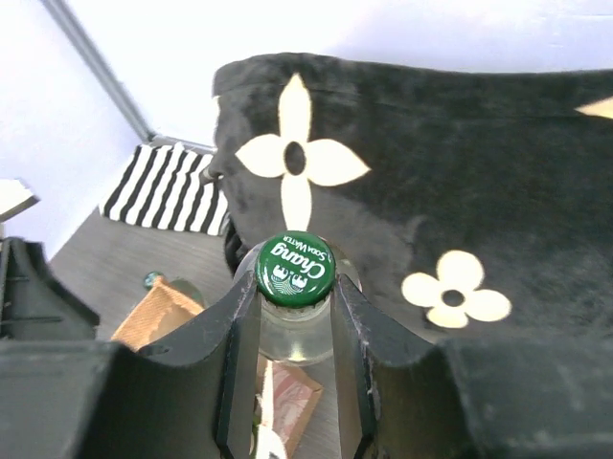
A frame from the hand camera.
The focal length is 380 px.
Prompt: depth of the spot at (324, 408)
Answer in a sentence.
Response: The estimated depth of the spot at (324, 408) from the camera is 0.521 metres.

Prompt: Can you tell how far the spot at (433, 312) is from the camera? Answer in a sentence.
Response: From the lens, the spot at (433, 312) is about 0.419 metres away.

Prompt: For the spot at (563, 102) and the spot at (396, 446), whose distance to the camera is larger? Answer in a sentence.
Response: In terms of distance to the camera, between the spot at (563, 102) and the spot at (396, 446) the larger belongs to the spot at (563, 102).

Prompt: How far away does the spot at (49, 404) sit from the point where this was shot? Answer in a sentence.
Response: Seen from the camera, the spot at (49, 404) lies at a depth of 0.031 metres.

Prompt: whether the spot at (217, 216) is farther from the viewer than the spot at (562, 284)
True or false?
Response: true

